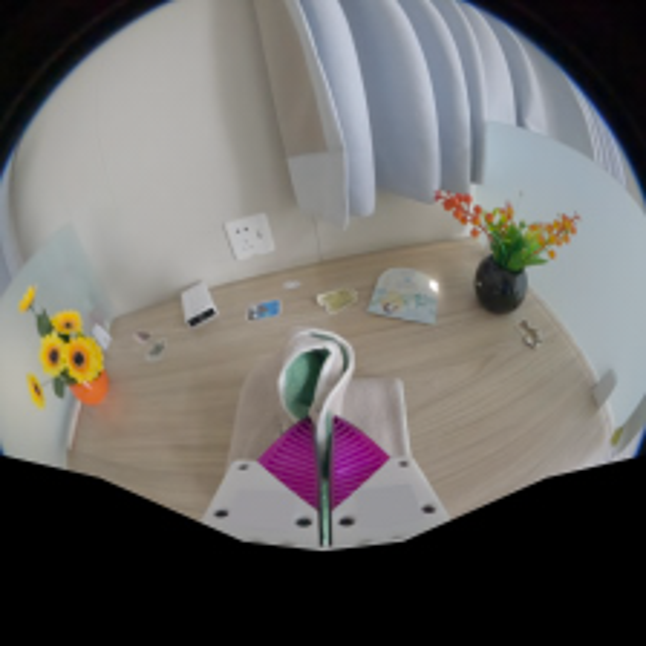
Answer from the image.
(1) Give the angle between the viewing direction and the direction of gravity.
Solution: 46°
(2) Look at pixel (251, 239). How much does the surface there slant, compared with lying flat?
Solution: 90°
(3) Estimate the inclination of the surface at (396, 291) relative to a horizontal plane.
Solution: 1°
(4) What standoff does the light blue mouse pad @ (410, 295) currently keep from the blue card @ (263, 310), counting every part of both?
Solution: 0.158 metres
